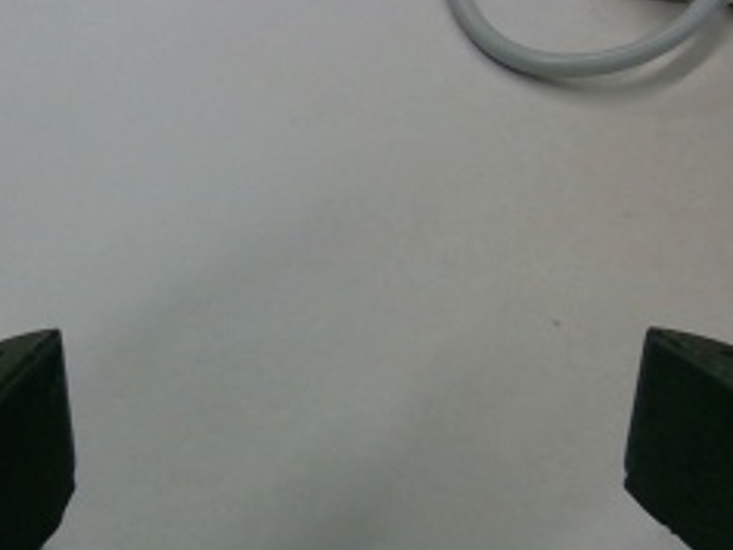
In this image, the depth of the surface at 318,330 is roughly 7.2 inches.
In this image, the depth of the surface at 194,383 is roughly 6.9 inches.
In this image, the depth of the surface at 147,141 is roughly 8.7 inches.
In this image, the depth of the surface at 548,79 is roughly 9.1 inches.
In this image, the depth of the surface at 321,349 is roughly 7.1 inches.
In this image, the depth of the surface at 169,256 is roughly 7.7 inches.
